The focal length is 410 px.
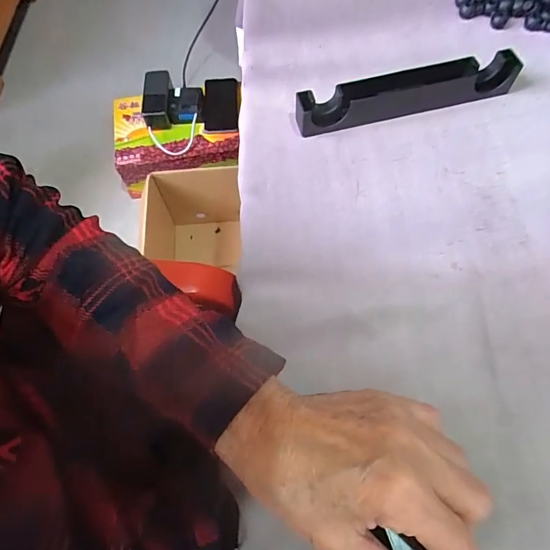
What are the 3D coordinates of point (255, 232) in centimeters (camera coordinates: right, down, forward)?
(-1.5, -3.4, 32.6)

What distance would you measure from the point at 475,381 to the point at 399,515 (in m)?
0.129

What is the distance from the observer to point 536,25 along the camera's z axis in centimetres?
42.2

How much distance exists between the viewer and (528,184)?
13.49 inches

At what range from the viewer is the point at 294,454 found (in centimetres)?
19.2

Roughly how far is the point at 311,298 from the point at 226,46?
1.116 meters

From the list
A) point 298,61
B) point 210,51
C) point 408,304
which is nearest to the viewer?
point 408,304

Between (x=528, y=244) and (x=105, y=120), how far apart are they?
1.513m

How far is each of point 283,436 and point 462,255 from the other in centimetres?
20.3

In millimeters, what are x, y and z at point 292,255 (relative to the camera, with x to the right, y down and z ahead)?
(13, -14, 308)

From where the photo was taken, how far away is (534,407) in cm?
26.1

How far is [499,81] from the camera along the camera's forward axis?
0.370 metres

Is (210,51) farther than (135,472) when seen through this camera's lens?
Yes

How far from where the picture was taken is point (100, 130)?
1490 mm

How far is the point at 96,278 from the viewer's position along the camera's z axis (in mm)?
242

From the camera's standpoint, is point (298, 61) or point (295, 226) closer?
point (295, 226)

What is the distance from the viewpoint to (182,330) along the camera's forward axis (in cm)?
23.2

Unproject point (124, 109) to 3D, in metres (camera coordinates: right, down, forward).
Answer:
(-0.351, -0.384, 0.949)

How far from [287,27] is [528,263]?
1.087 feet

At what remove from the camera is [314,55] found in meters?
0.410

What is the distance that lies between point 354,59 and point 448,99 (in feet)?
0.344

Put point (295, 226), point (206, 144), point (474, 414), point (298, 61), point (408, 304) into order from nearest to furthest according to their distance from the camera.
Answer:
point (474, 414) < point (408, 304) < point (295, 226) < point (298, 61) < point (206, 144)

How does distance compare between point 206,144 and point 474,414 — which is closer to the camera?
point 474,414
